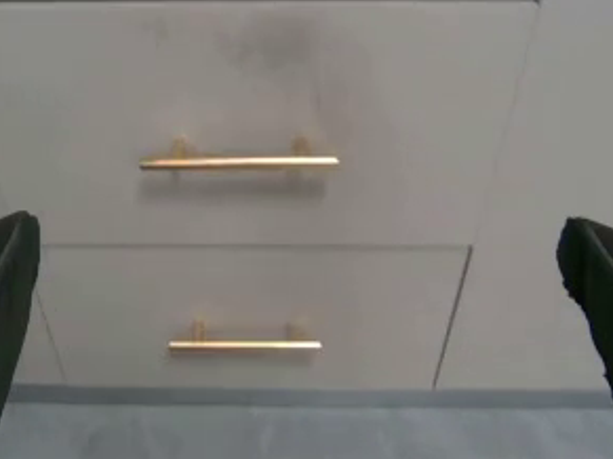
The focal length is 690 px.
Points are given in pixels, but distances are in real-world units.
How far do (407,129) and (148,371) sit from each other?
1.341 ft

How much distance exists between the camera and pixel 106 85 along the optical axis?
498 mm

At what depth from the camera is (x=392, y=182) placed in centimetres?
57.6

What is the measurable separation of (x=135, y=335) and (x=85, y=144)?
0.25m

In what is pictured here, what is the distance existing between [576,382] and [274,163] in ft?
1.56

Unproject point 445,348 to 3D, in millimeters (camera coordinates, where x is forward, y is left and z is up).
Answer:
(743, -146, -128)

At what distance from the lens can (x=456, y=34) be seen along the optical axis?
48.7 centimetres

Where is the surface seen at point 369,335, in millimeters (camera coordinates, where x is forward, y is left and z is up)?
(721, -64, -111)

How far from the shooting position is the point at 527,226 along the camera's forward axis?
62.1 cm

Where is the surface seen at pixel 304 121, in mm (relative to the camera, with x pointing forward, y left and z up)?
(530, 3, 83)

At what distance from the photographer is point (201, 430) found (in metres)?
0.76

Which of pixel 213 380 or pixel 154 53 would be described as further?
pixel 213 380

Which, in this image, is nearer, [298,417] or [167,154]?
[167,154]

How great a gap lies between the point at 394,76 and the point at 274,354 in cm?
35.6

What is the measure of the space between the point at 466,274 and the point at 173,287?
0.28 m

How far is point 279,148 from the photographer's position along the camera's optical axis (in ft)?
1.79

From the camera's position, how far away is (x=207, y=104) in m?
0.52

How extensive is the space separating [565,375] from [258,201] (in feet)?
1.44

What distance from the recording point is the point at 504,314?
0.70 metres

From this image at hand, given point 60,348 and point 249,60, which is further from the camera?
point 60,348

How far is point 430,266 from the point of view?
2.130ft
